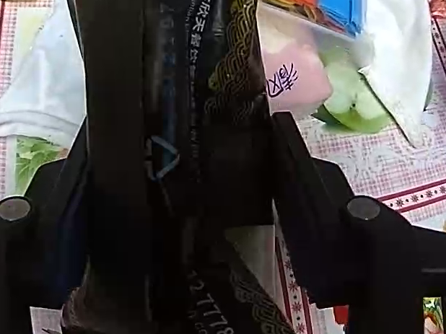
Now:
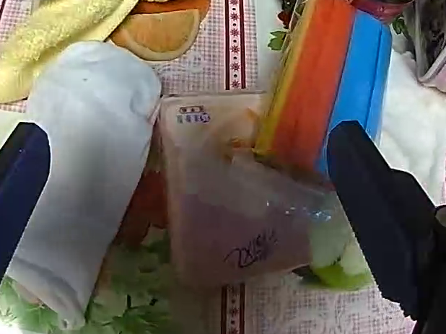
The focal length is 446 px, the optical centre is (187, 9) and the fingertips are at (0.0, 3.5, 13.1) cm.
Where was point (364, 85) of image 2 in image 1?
out of view
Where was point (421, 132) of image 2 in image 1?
out of view
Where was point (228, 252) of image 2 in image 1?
[257, 82]
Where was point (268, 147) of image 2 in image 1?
out of view
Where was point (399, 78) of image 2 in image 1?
out of view
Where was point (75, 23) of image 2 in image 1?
out of view
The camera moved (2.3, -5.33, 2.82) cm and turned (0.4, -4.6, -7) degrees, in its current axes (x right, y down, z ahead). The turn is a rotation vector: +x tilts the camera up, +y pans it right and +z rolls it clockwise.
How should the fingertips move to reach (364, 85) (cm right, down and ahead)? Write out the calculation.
Same point in image 1: out of view, so can't triangulate
Estimated depth ≈ 17.7 cm
Right of the camera ≈ 7.5 cm
Down from the camera ≈ 3.2 cm
From the fingertips = (right, down, depth) - fingertips = (7.5, 3.2, 17.7) - (0.0, 3.5, 13.1) = (7.5, -0.3, 4.6) cm
Between the fingers? no
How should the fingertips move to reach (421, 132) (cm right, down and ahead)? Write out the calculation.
Same point in image 1: out of view, so can't triangulate
Estimated depth ≈ 18.1 cm
Right of the camera ≈ 10.9 cm
Down from the camera ≈ 5.7 cm
From the fingertips = (right, down, depth) - fingertips = (10.9, 5.7, 18.1) - (0.0, 3.5, 13.1) = (10.9, 2.2, 5.0) cm
Between the fingers? no
